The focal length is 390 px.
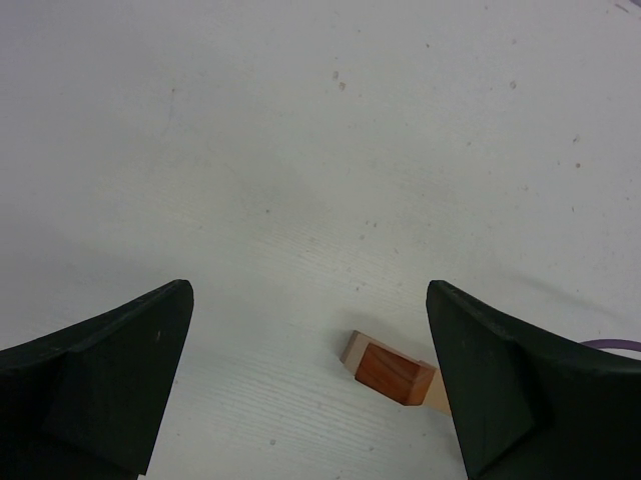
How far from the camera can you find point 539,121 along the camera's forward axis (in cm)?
40.0

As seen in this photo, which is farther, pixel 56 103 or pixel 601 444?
pixel 56 103

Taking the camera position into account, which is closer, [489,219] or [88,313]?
[88,313]

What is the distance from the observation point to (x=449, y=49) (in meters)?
0.380

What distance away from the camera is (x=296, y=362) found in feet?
1.077

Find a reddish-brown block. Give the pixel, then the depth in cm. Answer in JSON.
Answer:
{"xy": [393, 368], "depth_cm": 28.5}

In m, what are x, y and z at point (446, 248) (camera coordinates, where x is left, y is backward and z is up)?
(-0.113, -0.368, -0.005)

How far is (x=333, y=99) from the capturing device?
350 millimetres

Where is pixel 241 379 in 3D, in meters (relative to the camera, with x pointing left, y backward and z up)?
(0.069, -0.317, -0.111)

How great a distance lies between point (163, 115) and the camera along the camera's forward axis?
0.316 meters

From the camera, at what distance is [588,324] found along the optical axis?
15.87 inches

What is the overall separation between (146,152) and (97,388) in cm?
26.7

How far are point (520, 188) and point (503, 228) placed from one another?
0.046m

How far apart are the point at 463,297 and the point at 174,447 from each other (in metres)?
0.283

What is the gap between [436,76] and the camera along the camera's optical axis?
37.6 cm

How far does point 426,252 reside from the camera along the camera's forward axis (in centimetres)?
36.3

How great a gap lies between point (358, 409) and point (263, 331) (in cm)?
10.8
